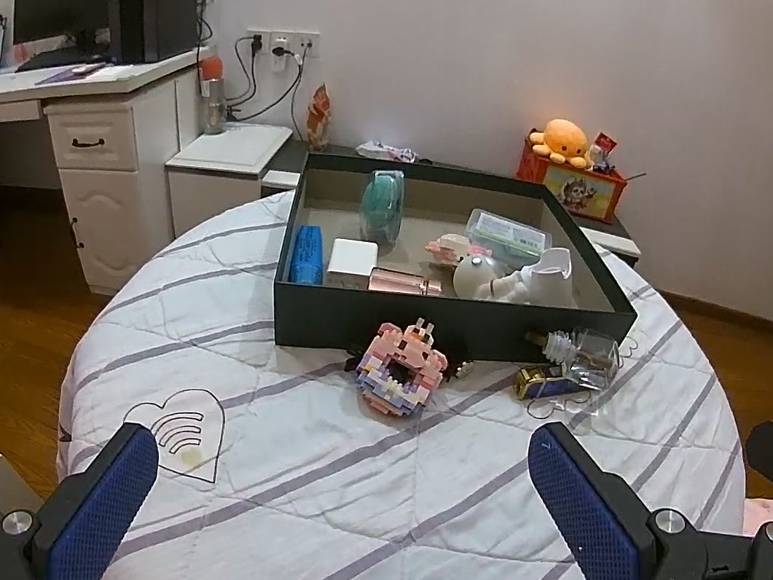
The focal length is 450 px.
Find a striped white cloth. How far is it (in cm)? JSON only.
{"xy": [327, 578], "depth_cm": 19.1}
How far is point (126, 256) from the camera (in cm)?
128.3
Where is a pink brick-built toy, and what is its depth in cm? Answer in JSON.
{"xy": [400, 368], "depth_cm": 28.6}
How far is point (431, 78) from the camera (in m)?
1.332
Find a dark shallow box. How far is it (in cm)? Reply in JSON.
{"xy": [339, 318], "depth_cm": 30.3}
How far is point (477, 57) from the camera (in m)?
1.262
